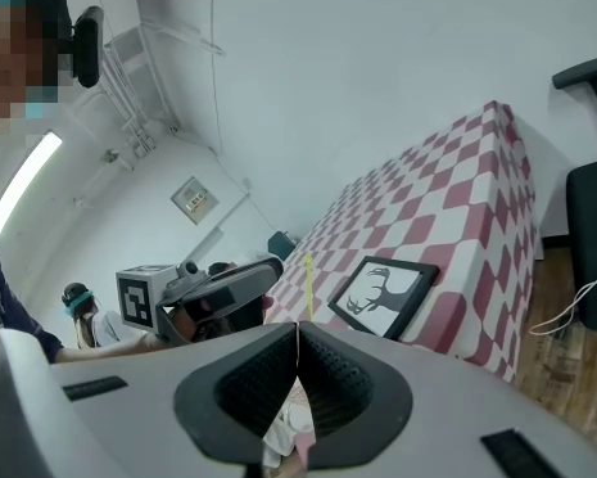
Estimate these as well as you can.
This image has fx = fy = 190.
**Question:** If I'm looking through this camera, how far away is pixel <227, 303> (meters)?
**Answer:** Close to 0.194 m.

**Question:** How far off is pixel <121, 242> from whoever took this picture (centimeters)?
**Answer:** Somewhere near 216.4 cm.

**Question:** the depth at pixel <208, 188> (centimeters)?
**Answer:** 263.8 cm or so.

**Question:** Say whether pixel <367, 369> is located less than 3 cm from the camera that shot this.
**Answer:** no

